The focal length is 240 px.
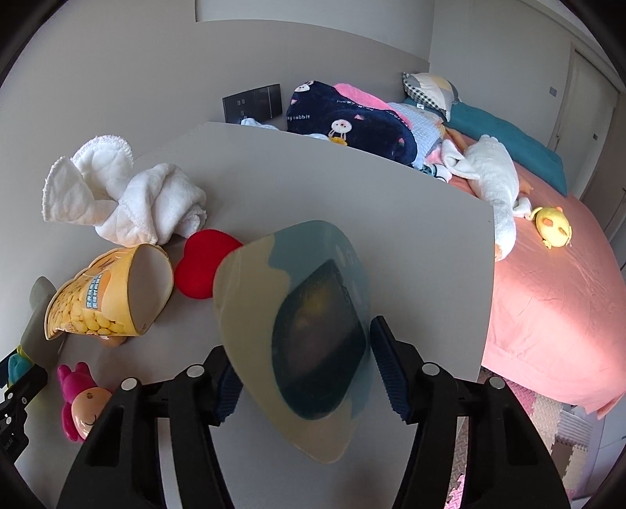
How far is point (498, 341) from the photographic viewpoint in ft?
2.019

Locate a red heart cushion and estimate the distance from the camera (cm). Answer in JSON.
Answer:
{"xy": [204, 264], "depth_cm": 12.7}

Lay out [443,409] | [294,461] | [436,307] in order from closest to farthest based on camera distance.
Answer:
1. [443,409]
2. [294,461]
3. [436,307]

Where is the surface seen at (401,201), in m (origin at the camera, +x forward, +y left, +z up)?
(0.202, -0.080, 0.057)

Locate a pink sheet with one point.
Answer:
(547,297)

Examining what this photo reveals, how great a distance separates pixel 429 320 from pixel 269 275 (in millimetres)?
103

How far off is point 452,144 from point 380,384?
95.4cm

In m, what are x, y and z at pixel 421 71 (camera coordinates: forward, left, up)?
(1.423, -0.939, 1.674)

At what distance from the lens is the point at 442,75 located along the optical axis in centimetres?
163.0

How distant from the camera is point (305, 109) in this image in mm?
446

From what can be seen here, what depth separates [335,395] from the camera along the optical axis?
8.8cm

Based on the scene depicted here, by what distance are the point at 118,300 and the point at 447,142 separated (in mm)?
1015

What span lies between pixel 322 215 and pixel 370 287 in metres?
0.072

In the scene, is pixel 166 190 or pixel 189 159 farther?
pixel 189 159

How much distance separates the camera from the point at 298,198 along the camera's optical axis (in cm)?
20.0

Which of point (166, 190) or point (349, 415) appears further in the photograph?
point (166, 190)

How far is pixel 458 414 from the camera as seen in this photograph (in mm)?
60

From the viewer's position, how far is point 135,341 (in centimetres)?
11.4

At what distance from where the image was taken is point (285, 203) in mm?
195
